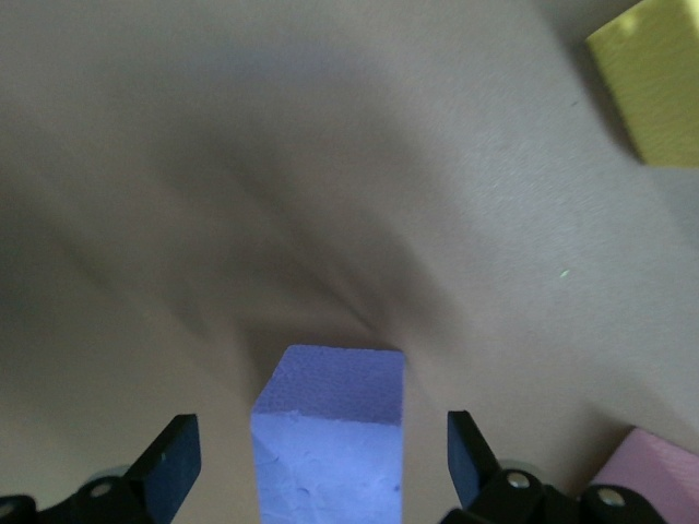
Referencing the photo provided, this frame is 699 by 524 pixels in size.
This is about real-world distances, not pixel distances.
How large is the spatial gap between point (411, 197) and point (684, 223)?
0.113m

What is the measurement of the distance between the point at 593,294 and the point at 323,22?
16.5cm

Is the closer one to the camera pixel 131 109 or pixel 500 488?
pixel 500 488

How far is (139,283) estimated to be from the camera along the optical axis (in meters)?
0.214

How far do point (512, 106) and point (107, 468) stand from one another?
290 mm

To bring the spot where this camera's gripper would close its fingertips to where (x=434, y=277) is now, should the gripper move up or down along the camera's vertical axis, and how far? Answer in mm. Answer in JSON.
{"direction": "up", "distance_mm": 53}

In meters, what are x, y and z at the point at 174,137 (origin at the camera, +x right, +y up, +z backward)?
(-0.082, 0.058, -0.193)

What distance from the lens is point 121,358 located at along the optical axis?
22.7 cm

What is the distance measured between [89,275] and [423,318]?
0.171m

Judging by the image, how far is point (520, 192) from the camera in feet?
0.588

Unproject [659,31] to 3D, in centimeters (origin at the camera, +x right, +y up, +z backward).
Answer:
(9.2, 7.0, -12.6)

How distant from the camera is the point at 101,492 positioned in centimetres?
10.1

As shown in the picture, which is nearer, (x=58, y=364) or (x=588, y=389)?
(x=588, y=389)

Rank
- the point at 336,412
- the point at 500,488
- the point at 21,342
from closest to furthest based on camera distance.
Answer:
the point at 500,488
the point at 336,412
the point at 21,342

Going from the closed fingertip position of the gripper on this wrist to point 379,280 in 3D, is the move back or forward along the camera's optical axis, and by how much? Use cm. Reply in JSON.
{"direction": "forward", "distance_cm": 3.4}

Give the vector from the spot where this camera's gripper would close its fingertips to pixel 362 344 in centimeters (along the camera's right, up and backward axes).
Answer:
(1.6, 2.0, -4.3)

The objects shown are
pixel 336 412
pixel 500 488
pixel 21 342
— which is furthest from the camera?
pixel 21 342

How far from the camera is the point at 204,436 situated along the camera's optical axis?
0.764 feet

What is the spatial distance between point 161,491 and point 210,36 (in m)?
0.173

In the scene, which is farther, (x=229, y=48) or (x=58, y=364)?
(x=58, y=364)

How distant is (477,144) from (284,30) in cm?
9.4

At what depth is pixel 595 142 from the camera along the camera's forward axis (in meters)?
0.170

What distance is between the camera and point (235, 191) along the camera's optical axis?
19.6cm

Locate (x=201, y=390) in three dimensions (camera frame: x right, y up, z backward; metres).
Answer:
(-0.081, -0.068, -0.226)

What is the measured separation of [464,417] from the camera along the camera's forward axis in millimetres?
142

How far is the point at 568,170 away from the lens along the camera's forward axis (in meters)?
0.175

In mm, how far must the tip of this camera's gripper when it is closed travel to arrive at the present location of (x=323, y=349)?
45
